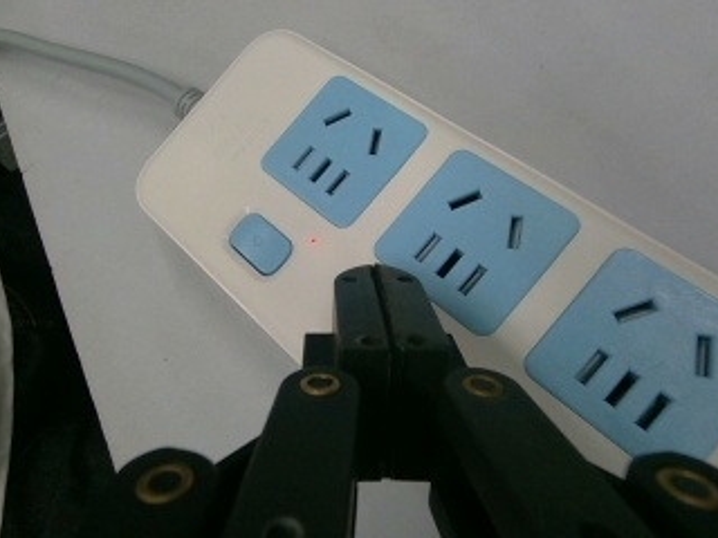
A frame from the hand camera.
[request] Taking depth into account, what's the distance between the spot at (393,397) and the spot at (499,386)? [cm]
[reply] 1.5 centimeters
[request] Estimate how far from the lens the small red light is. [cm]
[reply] 12.3 centimeters
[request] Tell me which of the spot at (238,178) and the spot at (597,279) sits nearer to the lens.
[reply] the spot at (597,279)
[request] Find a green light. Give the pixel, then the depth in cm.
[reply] not in view
